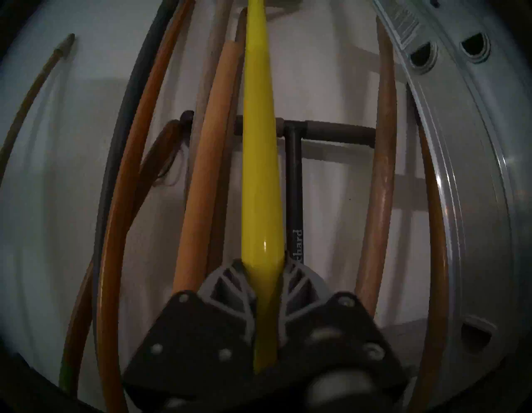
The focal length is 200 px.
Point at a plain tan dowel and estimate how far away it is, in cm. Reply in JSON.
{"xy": [191, 264], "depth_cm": 19.9}
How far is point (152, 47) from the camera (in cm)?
30.0
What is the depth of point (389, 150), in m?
0.277
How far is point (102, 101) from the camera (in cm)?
33.1
